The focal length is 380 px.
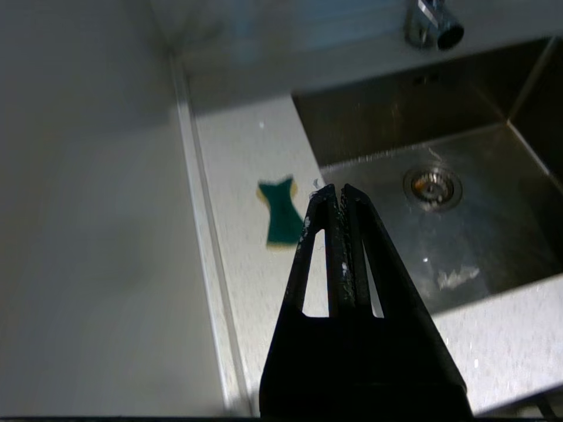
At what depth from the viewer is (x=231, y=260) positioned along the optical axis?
46.9cm

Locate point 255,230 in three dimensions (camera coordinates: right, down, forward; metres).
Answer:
(-0.033, 0.026, 0.486)

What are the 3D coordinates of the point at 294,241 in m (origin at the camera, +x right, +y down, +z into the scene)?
(0.016, 0.038, 0.467)

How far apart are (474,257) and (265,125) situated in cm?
43.5

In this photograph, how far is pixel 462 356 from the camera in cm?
38.2

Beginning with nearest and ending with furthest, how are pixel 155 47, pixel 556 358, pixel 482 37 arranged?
pixel 556 358 → pixel 155 47 → pixel 482 37

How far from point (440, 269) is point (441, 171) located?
21.6 centimetres

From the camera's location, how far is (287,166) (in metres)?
0.529

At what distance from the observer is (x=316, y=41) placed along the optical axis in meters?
0.648

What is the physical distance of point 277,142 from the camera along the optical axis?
552mm

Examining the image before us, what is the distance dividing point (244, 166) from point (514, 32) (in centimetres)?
56.2

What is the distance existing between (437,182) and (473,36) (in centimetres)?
27.4

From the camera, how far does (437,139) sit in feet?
2.567

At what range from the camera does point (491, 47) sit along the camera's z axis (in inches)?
25.56

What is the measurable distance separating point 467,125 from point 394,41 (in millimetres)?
251

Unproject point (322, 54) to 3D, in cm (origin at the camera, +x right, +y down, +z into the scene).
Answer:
(7.1, -26.7, 65.0)

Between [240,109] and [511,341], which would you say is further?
[240,109]

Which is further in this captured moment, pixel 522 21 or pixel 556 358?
pixel 522 21

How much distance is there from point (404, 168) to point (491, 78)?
0.229 metres

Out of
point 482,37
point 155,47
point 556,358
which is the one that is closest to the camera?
point 556,358

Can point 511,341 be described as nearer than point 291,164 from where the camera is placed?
Yes

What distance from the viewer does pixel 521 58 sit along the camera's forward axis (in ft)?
2.222

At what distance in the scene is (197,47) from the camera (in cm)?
60.9
